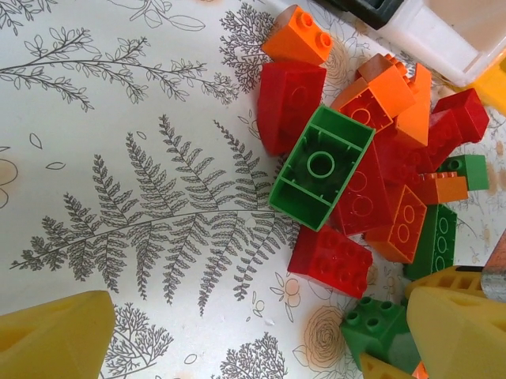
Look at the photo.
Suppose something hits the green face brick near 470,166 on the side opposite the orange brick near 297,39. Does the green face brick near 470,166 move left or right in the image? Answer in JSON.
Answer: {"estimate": "left"}
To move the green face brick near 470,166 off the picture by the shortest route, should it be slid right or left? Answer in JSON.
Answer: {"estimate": "right"}
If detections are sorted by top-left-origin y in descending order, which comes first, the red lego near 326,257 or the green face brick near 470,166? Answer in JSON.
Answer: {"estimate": "the red lego"}
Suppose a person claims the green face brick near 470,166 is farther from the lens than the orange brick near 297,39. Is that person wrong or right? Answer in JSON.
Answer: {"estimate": "right"}
